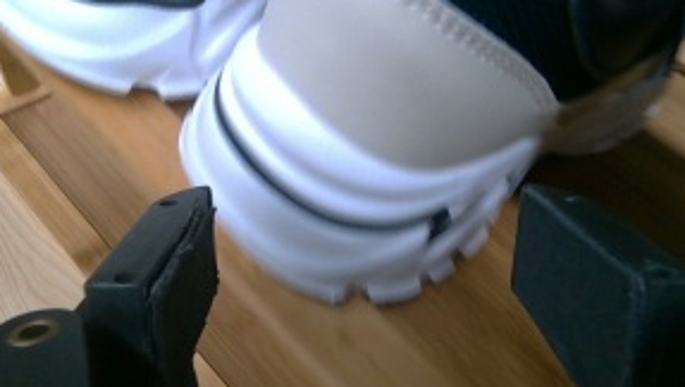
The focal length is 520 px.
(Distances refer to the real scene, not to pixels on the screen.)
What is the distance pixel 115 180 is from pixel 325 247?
270mm

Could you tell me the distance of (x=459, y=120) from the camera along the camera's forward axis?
110 mm

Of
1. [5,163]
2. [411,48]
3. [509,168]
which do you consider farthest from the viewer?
[5,163]

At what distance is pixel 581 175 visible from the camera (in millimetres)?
182

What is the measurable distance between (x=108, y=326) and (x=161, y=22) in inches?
3.80

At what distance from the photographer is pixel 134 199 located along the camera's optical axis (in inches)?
13.39

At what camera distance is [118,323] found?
0.216 ft

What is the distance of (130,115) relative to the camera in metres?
0.144

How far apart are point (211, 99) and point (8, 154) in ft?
0.917

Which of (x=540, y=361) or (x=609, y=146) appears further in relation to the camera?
(x=609, y=146)

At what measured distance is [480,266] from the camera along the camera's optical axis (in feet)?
0.478

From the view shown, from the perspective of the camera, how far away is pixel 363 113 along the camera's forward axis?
112 millimetres

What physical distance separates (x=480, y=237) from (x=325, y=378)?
2.27 inches

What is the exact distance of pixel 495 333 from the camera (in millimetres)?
134

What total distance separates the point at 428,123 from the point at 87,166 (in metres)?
0.304

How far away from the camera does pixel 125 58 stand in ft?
0.452

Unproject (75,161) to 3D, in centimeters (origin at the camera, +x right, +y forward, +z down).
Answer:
(-18.2, 34.6, -2.2)

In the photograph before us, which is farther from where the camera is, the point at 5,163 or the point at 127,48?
the point at 5,163

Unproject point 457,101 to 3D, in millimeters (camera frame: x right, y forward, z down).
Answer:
(23, 107, -19)

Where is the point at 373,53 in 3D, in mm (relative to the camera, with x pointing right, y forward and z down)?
(6, 106, -28)

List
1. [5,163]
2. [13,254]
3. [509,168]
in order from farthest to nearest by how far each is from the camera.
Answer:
[5,163]
[13,254]
[509,168]

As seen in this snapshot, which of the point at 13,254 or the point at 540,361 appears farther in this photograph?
the point at 13,254

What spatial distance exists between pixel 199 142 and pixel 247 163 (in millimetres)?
16
